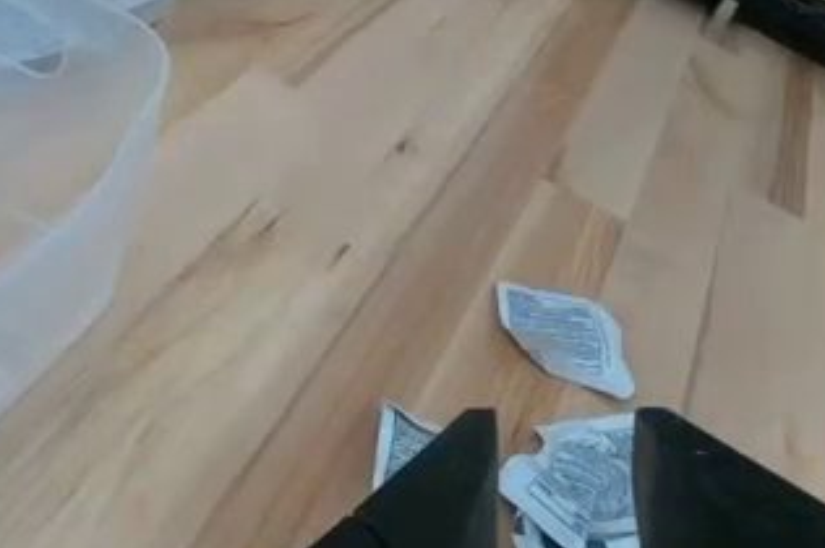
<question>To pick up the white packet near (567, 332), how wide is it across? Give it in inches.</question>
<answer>1.9 inches</answer>
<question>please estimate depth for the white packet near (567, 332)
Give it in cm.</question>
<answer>31.2 centimetres</answer>
